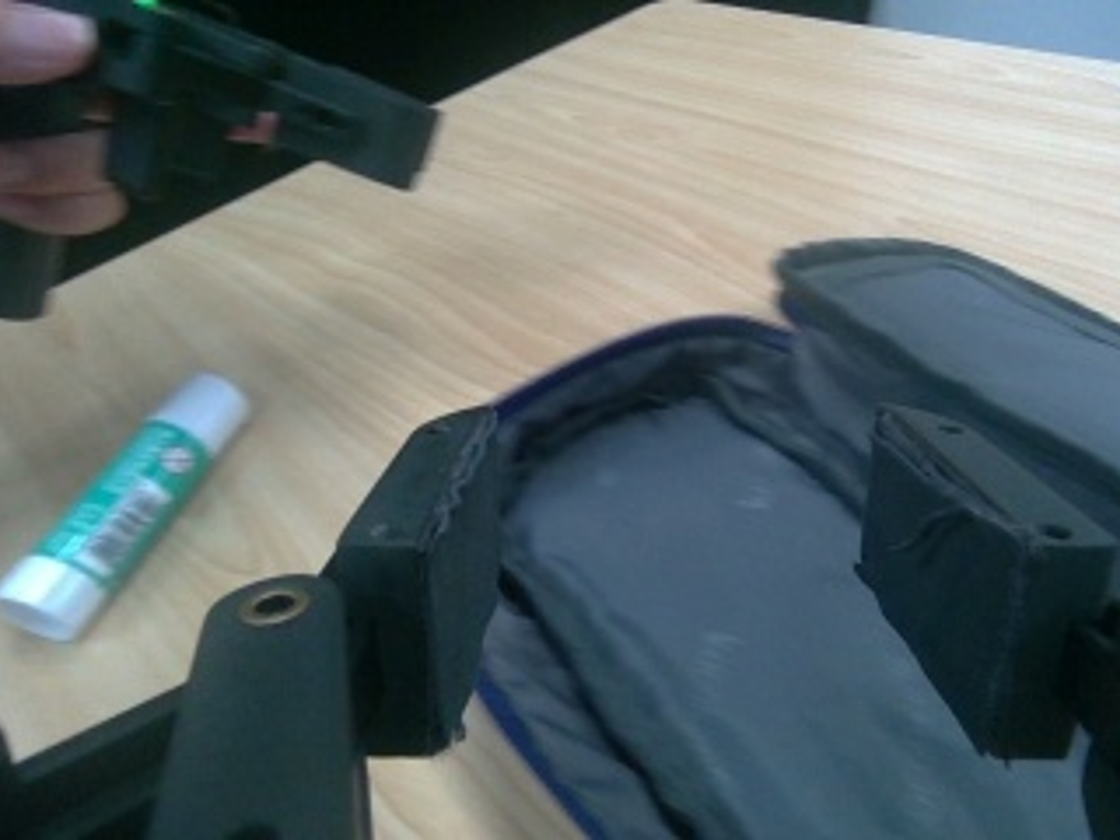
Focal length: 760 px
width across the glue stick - 1.0 inches
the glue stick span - 3.9 inches
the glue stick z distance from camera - 8.5 inches
